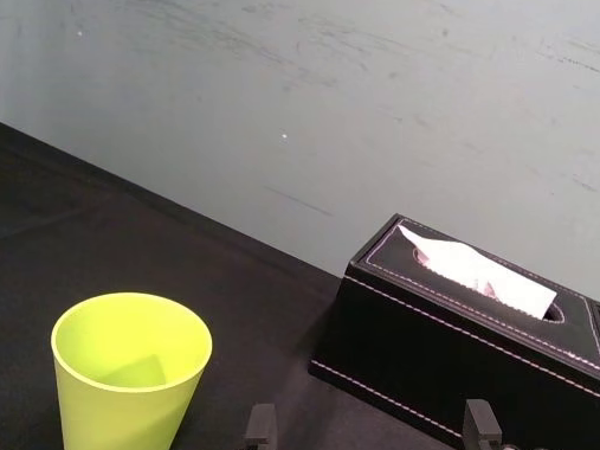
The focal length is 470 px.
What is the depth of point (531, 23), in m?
0.560
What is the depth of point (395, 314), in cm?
29.6
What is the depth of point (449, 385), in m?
0.302
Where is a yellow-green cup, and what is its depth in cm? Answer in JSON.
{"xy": [131, 351], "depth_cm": 22.9}
